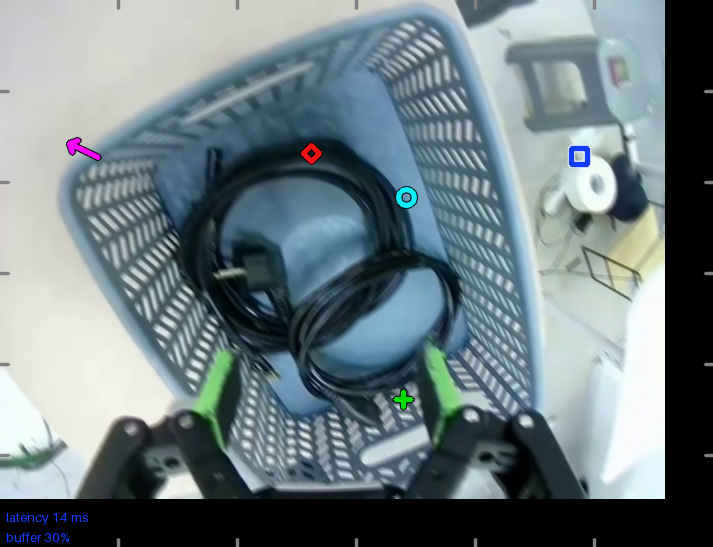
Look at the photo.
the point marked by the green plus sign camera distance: 0.33 meters
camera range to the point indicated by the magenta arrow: 0.25 meters
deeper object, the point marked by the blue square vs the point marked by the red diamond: The point marked by the blue square
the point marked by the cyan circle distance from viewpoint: 0.30 meters
